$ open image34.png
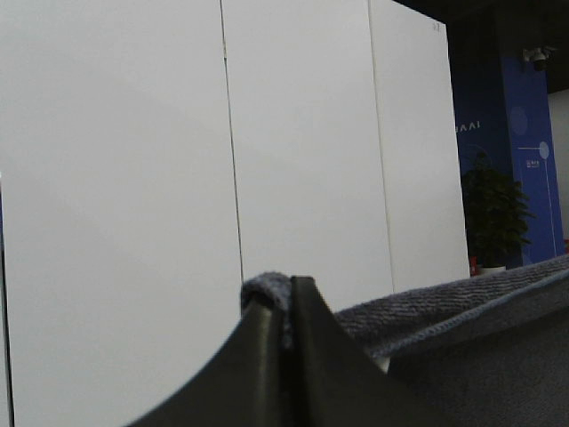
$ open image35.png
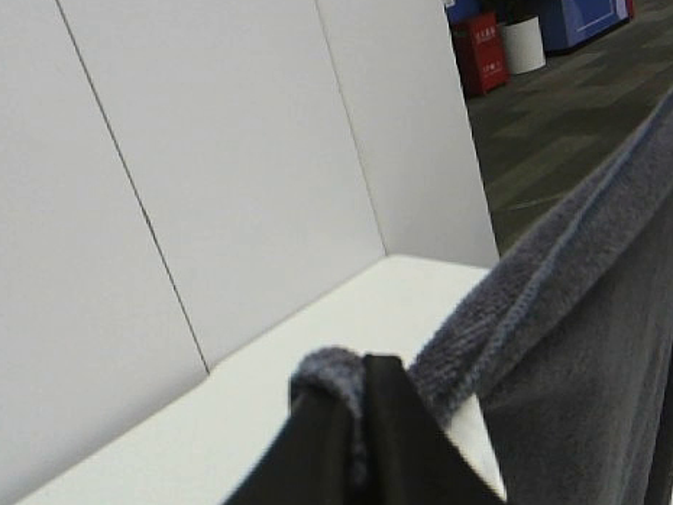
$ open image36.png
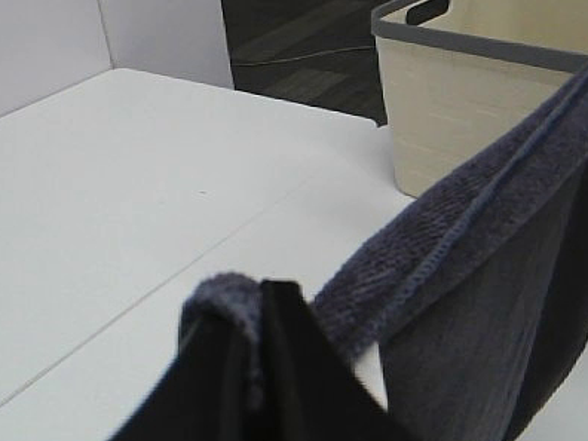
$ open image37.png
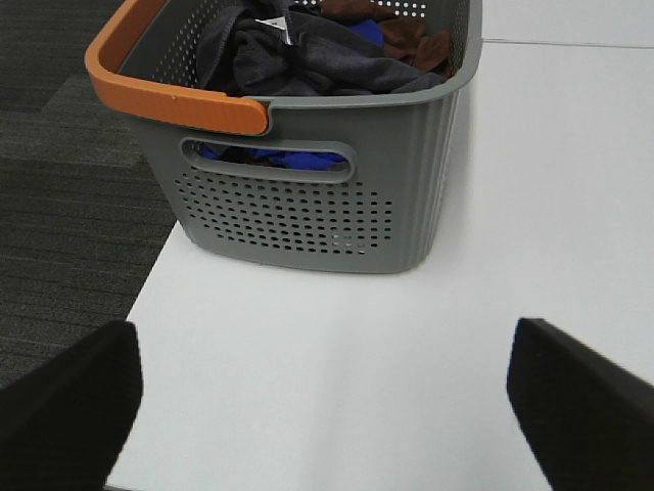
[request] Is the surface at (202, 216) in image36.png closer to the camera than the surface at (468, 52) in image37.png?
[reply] No
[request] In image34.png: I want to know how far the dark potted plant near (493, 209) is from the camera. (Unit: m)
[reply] Approx. 5.671 m
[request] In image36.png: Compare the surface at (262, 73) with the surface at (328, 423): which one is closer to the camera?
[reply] The surface at (328, 423)
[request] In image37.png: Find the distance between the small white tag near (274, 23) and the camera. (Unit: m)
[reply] Approx. 0.429 m
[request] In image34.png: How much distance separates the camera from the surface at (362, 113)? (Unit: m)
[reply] Approx. 1.159 m
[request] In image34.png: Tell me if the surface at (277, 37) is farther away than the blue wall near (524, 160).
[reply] No
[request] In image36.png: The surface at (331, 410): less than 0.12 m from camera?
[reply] Yes
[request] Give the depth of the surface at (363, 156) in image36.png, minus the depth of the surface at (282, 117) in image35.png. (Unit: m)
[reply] -0.199 m
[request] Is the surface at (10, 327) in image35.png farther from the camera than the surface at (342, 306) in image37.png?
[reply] Yes
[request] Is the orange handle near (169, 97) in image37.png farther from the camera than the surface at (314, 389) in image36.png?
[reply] Yes
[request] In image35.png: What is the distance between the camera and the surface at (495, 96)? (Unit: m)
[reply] Approx. 5.343 m
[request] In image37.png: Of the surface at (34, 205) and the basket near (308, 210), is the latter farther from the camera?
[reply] No
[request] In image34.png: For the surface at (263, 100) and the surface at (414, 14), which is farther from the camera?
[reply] The surface at (414, 14)
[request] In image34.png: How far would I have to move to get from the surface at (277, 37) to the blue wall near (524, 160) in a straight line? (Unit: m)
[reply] Approx. 6.099 m
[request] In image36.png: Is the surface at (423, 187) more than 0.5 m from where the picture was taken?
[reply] Yes
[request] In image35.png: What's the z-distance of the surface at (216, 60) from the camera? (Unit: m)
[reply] Approx. 1.073 m
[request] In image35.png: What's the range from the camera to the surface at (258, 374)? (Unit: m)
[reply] Approx. 1.043 m
